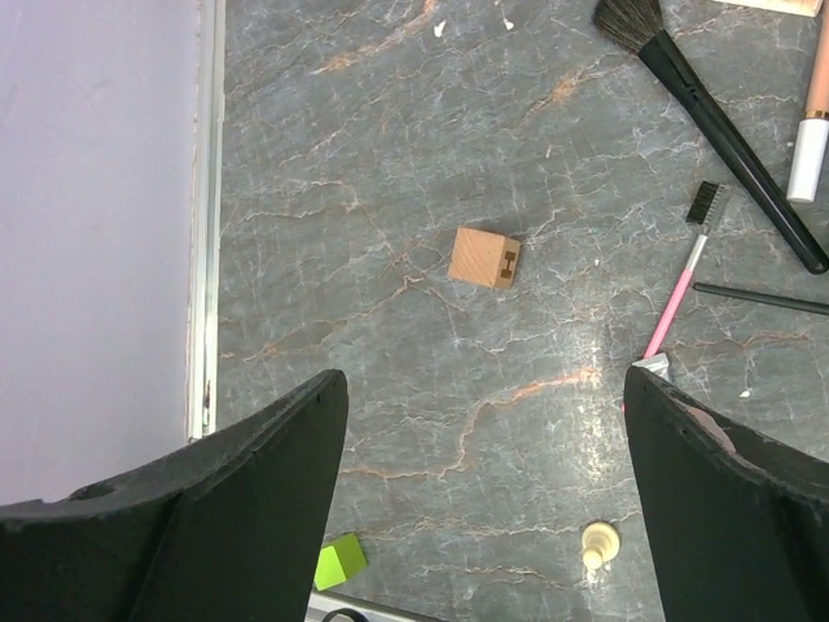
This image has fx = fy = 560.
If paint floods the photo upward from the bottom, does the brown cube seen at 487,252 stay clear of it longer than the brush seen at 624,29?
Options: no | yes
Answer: no
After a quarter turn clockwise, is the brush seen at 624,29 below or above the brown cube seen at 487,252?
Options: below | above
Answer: below
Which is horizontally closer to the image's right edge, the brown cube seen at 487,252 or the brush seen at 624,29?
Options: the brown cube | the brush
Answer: the brush
